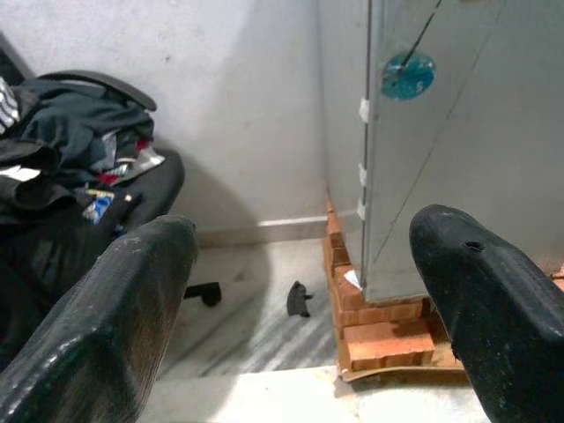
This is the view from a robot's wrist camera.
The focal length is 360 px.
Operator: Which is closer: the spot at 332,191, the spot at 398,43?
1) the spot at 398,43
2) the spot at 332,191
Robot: 1
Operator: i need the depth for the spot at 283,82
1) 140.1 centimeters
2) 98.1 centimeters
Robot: 2
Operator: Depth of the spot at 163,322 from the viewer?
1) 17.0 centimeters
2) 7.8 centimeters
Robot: 2
